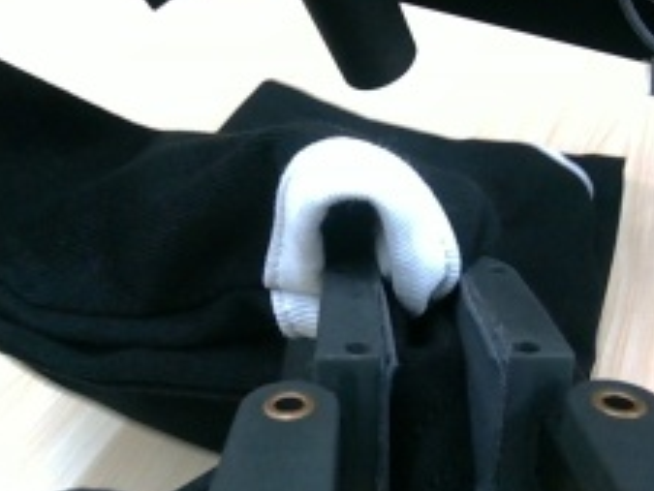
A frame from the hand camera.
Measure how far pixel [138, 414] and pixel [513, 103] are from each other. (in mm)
279 mm or so.
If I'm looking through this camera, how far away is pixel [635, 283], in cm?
Looks like 28.2 cm.
